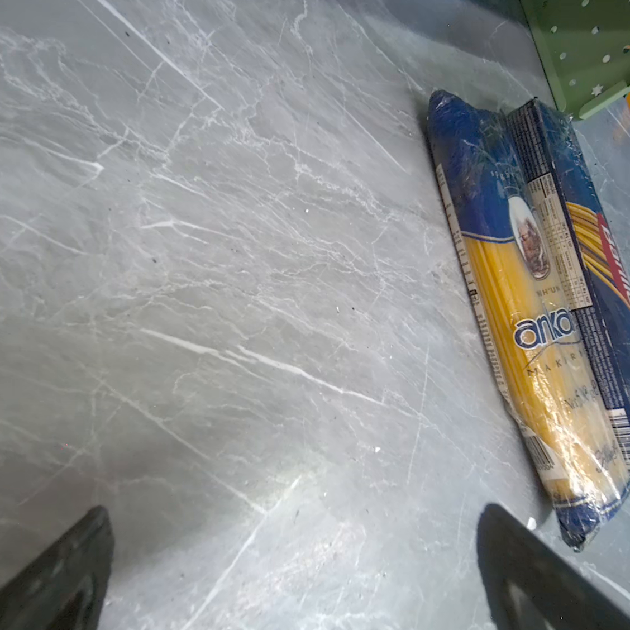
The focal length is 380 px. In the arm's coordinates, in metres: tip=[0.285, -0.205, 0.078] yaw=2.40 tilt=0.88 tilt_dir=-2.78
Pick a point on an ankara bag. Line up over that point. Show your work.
Ankara bag: pixel (523, 344)
Spot straight below the gripper: (213, 496)
Gap right in the image ≈ 0.184 m
Gap up in the image ≈ 0.071 m
Image right, in the arm's axes = (cos(yaw), sin(yaw)) = (cos(2.40), sin(2.40)) = (-0.737, 0.675)
Image up, in the arm's axes = (-sin(yaw), cos(yaw)) = (-0.675, -0.737)
Move = gap right × image right + gap up × image up = 0.184 × (-0.737, 0.675) + 0.071 × (-0.675, -0.737) = (-0.184, 0.072) m
Target = tip + move = (0.285, -0.205) + (-0.184, 0.072) = (0.101, -0.133) m
Length of the move = √((-0.184)² + 0.072²) = 0.198 m
Lined up before the move (within 0.02 m)? 0.198 ≥ 0.02, so no
